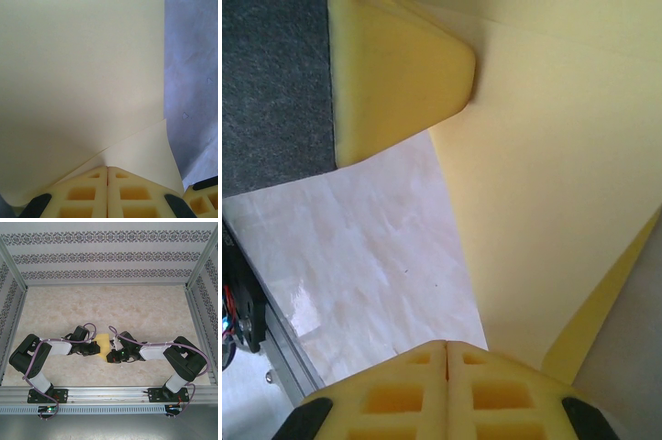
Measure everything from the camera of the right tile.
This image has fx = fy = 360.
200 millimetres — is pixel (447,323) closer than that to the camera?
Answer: yes
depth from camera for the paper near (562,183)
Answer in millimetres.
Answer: 80 millimetres
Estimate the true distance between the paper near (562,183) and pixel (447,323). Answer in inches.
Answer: 2.5 inches
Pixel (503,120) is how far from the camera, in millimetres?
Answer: 91 millimetres
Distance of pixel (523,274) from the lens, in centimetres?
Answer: 9.1 centimetres
